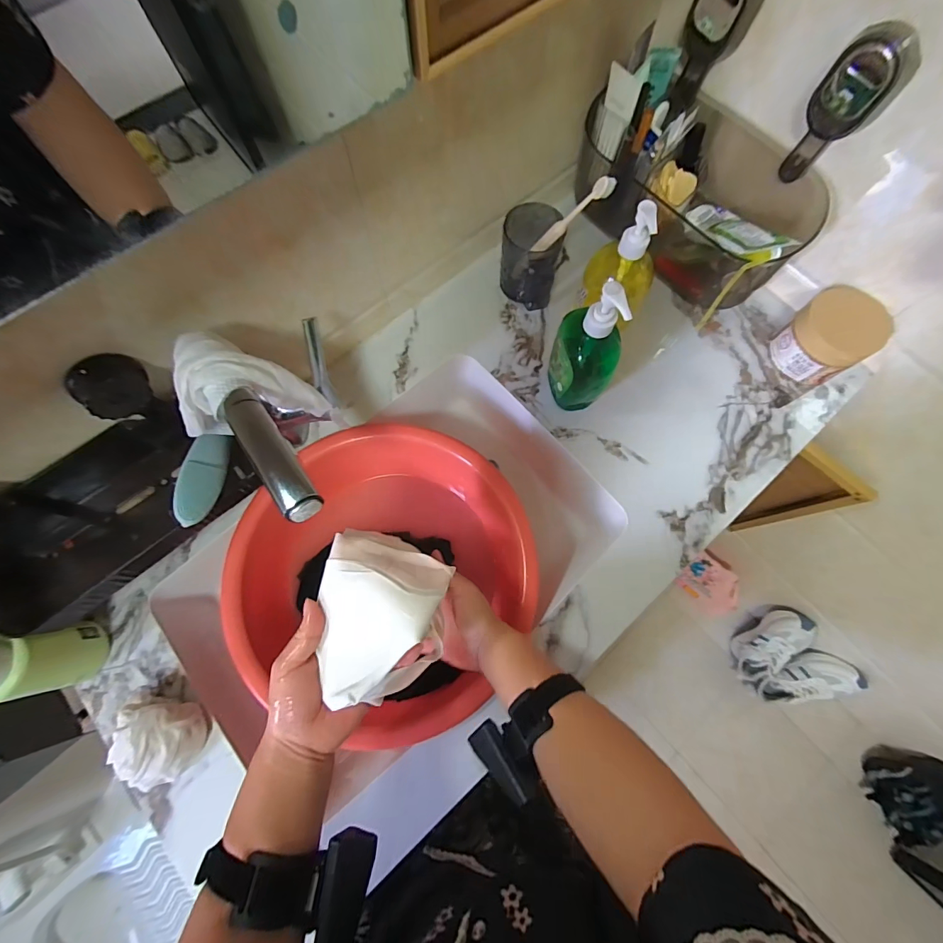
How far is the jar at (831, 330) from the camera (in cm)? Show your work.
Edge pixels: (786, 378), (873, 297)
Physical size: about 15.5 cm
Size in the image = sqrt((873 - 786)^2 + (378 - 297)^2) = 119 px
Focal length: about 420 px
Distance = focal length * physical size / size in the image = 420 * 15.5 / 119 = 54.7 cm
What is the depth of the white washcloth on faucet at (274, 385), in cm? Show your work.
Edge pixels: (178, 407), (332, 407)
Physical size: about 13.9 cm
Size in the image = 332 - 178 = 154 px
Distance = focal length * physical size / size in the image = 420 * 13.9 / 154 = 37.9 cm
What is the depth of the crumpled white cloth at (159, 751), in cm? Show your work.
Edge pixels: (111, 734), (210, 734)
Physical size: about 10.1 cm
Size in the image = 210 - 111 = 99 px
Distance = focal length * physical size / size in the image = 420 * 10.1 / 99 = 42.8 cm
